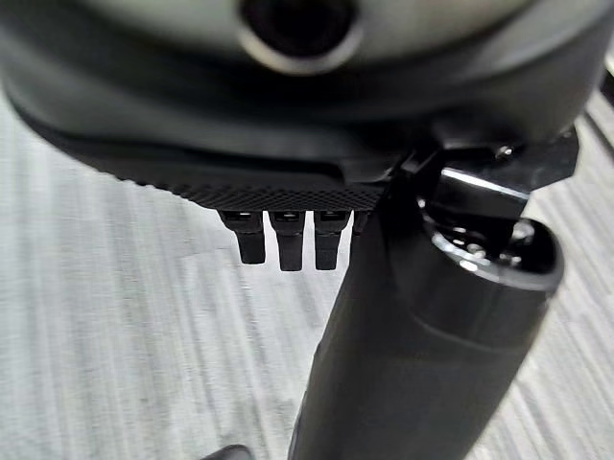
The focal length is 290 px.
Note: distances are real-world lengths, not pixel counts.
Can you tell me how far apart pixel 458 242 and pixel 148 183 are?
76 millimetres

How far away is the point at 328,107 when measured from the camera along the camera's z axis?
5.2 cm

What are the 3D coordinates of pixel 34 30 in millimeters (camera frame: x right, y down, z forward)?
(-46, -34, 45)

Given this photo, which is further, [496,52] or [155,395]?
[155,395]

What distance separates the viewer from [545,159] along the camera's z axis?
0.205 ft

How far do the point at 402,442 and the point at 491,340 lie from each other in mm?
48

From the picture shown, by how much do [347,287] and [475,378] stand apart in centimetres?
3.8

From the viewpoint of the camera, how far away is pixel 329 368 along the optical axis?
0.094 metres

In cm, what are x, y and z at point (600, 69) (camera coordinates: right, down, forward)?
(5.7, -3.5, 5.8)

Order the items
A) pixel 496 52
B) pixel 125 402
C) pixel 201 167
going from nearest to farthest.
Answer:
pixel 496 52 < pixel 201 167 < pixel 125 402

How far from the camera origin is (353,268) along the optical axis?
0.085m

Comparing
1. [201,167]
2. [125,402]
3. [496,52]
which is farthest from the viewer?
[125,402]

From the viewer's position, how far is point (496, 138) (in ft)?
0.189

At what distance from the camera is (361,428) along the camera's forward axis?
8.8 centimetres

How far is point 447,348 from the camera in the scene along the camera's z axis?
0.064 meters

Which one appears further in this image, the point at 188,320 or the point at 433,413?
the point at 188,320

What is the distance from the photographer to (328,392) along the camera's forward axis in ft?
0.311

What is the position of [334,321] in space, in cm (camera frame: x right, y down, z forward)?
(0.4, 2.6, 9.4)

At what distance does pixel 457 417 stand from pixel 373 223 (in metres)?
0.056

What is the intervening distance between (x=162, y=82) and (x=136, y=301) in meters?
0.674

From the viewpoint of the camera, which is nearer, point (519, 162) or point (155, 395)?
point (519, 162)

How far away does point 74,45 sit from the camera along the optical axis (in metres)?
0.049
